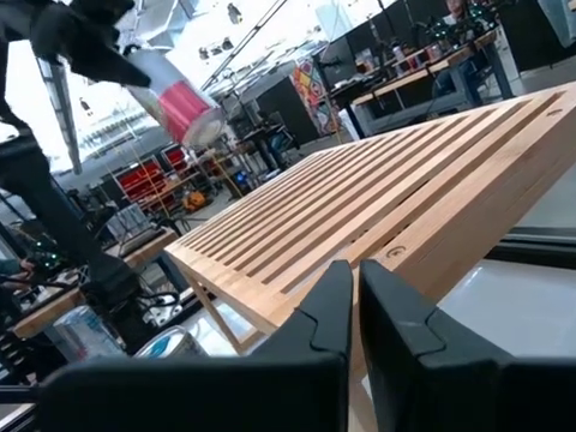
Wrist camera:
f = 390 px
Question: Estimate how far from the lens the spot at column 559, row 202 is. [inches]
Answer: It's roughly 69.1in from the lens.

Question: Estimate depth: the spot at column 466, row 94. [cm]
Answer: The depth is 301.2cm.

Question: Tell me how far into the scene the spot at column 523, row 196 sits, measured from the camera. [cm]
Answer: It's about 17.5cm away.

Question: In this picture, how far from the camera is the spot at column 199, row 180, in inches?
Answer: The depth is 174.2in.

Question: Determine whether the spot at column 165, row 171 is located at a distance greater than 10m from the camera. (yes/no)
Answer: No

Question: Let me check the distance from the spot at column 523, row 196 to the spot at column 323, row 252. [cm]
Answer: They're about 9.9cm apart.

